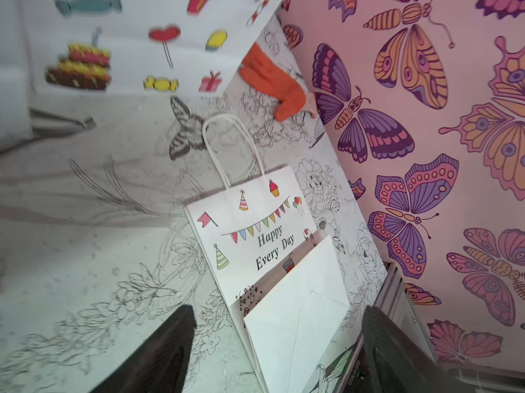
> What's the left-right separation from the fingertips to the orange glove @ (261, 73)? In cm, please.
left: 3.6
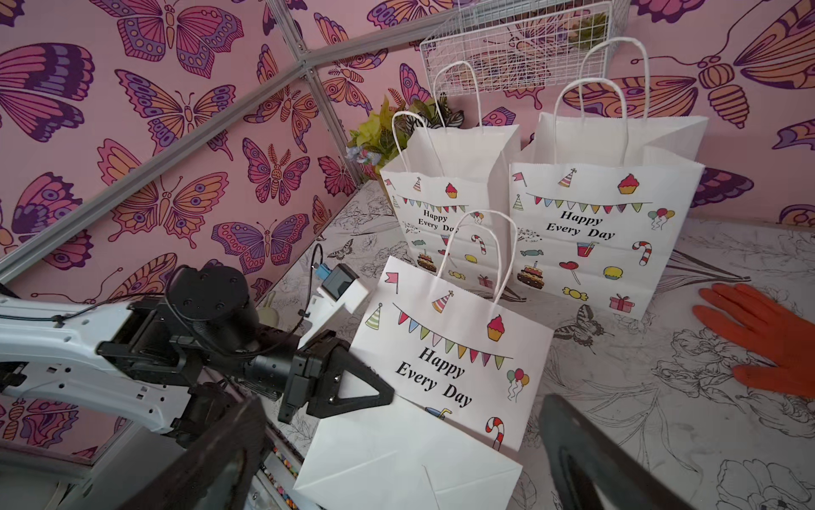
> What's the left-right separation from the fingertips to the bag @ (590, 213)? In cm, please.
right: 26.3
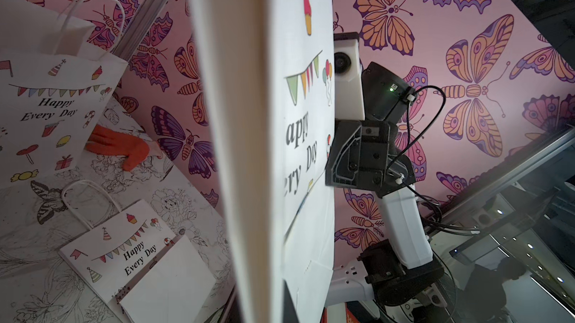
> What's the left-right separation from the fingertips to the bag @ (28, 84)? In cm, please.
left: 32.2
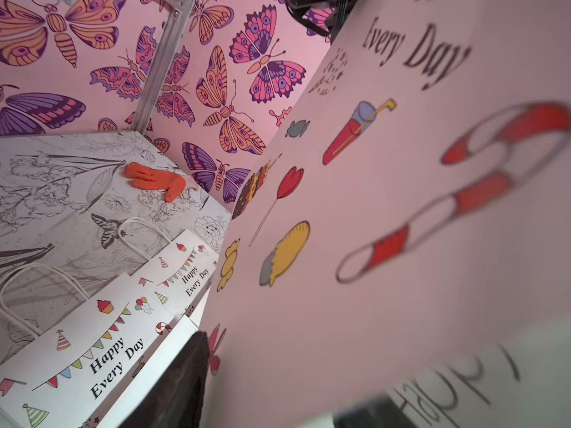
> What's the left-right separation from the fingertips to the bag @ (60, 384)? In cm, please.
left: 26.9
